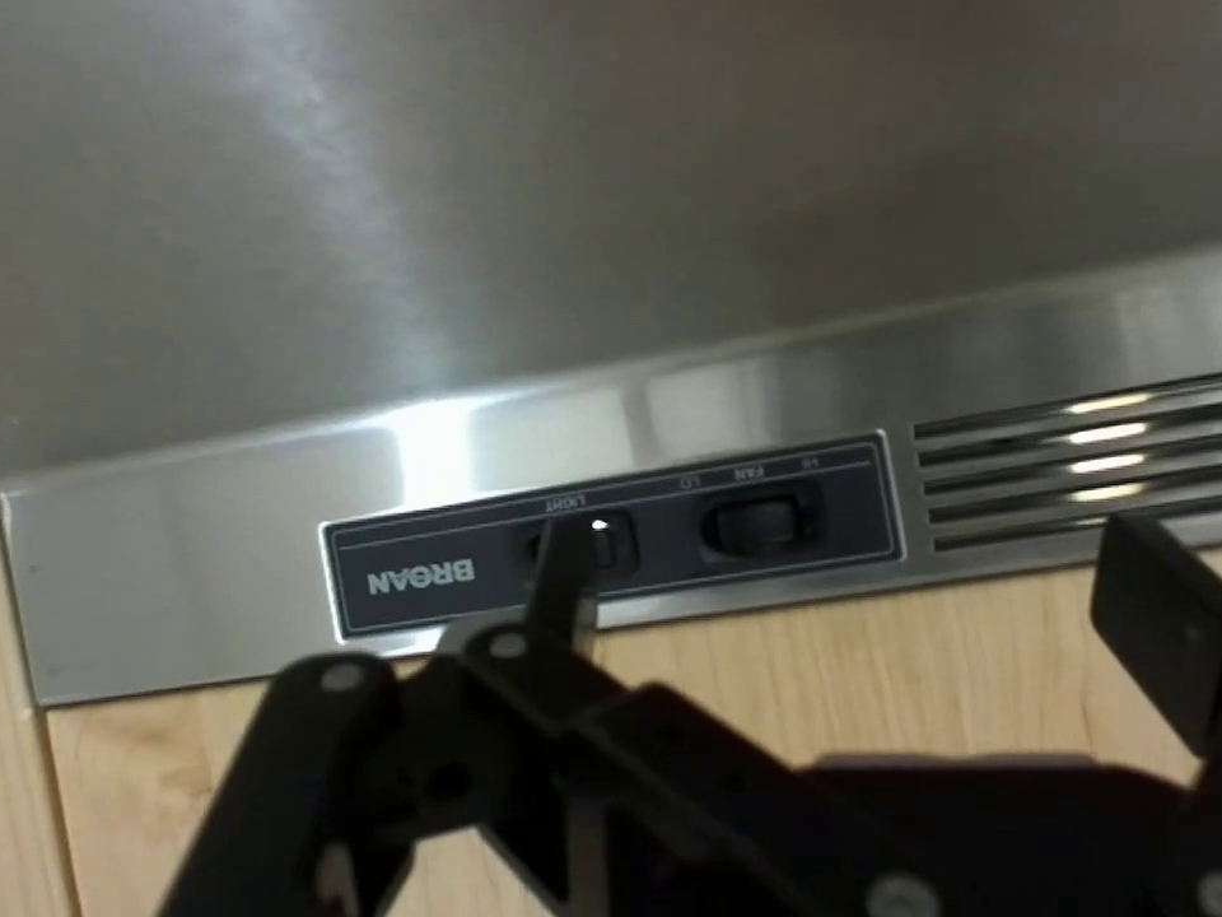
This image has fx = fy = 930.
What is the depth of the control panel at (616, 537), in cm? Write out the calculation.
Actual span ≈ 14.5 cm
Endpoints: (329, 580), (893, 496)
Span in pixels = √((893 − 329)² + (580 − 496)²) = 570 px
Distance from the camera = focal length × actual span / span in pixels = 930 × 14.5 / 570 = 23.7 cm
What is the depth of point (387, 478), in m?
0.24
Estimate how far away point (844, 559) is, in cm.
21.9
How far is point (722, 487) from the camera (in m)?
0.22
